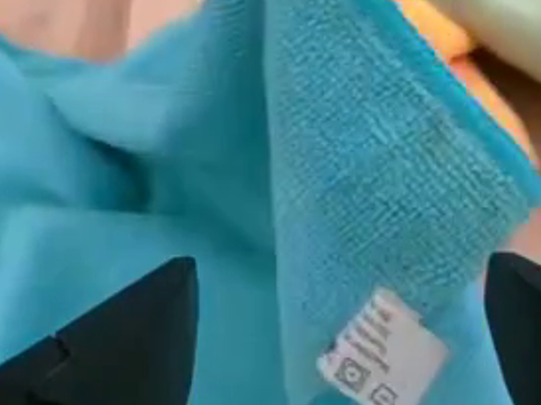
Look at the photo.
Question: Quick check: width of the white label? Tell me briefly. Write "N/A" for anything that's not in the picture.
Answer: Measured across, the white label comes to 1 inch.

